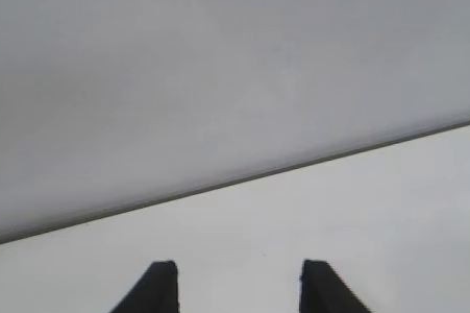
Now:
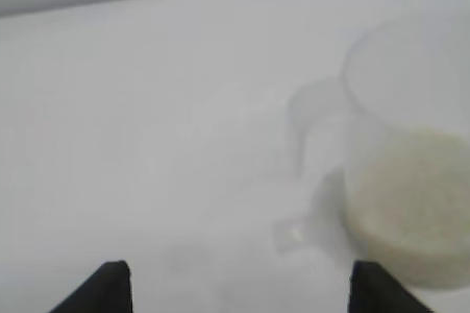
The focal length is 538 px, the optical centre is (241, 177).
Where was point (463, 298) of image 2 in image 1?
out of view
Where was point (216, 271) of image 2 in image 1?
out of view
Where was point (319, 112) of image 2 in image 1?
out of view
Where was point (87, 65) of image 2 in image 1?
out of view
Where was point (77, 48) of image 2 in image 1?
out of view
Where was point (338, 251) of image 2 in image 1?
out of view
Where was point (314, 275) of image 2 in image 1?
out of view
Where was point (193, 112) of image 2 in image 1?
out of view
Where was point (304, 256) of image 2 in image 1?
out of view
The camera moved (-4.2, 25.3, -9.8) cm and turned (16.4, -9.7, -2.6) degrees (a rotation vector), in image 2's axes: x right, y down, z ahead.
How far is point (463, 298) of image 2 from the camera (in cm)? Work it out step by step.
Match in image 1: out of view, so can't triangulate
Depth ≈ 19.5 cm
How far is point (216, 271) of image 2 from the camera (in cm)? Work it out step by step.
Match in image 1: out of view, so can't triangulate
Depth ≈ 21.7 cm
